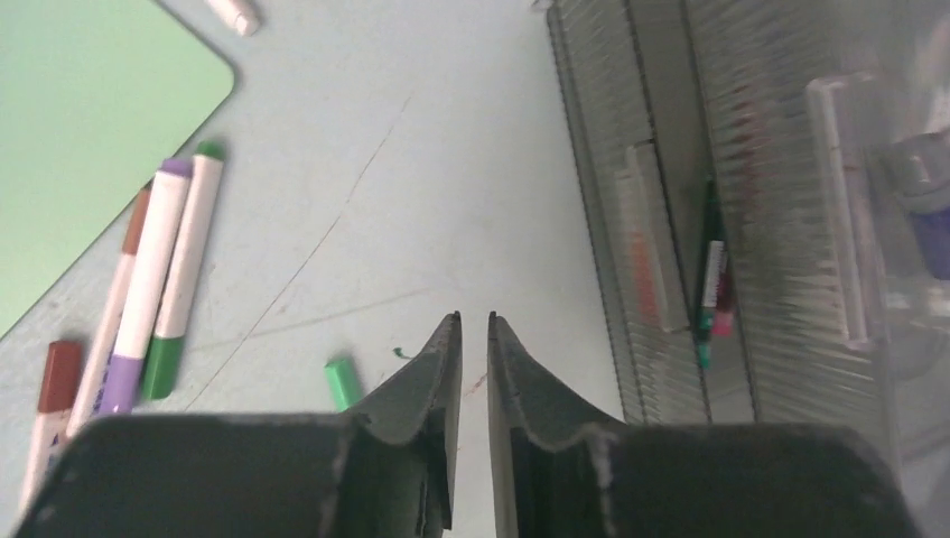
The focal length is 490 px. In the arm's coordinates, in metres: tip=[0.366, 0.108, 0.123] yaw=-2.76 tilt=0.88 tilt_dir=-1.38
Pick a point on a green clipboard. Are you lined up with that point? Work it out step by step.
Green clipboard: pixel (113, 81)
Where the gripper would land if it went straight down: (428, 294)
Gap right in the picture ≈ -0.144 m
Gap up in the picture ≈ 0.101 m
Picture right, in the arm's axes = (cos(yaw), sin(yaw)) = (cos(-2.76), sin(-2.76)) = (-0.928, -0.372)
Picture up, in the arm's axes = (-sin(yaw), cos(yaw)) = (0.372, -0.928)
Move = gap right × picture right + gap up × picture up = -0.144 × (-0.928, -0.372) + 0.101 × (0.372, -0.928) = (0.171, -0.040) m
Goal = tip + move = (0.366, 0.108) + (0.171, -0.040) = (0.537, 0.068) m
Length of the move = √(0.171² + (-0.040)²) = 0.176 m
Lined up (within 0.02 m)? 0.176 ≥ 0.02, so no
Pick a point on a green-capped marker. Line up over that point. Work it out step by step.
Green-capped marker: pixel (166, 346)
Where the gripper would land if it went straight down: (428, 294)
Gap right in the picture ≈ -0.124 m
Gap up in the picture ≈ -0.020 m
Picture right, in the arm's axes = (cos(yaw), sin(yaw)) = (cos(-2.76), sin(-2.76)) = (-0.928, -0.372)
Picture up, in the arm's axes = (-sin(yaw), cos(yaw)) = (0.372, -0.928)
Move = gap right × picture right + gap up × picture up = -0.124 × (-0.928, -0.372) + (-0.020) × (0.372, -0.928) = (0.108, 0.065) m
Goal = tip + move = (0.366, 0.108) + (0.108, 0.065) = (0.474, 0.173) m
Length of the move = √(0.108² + 0.065²) = 0.126 m
Lined up already (within 0.02 m)? 0.126 ≥ 0.02, so no
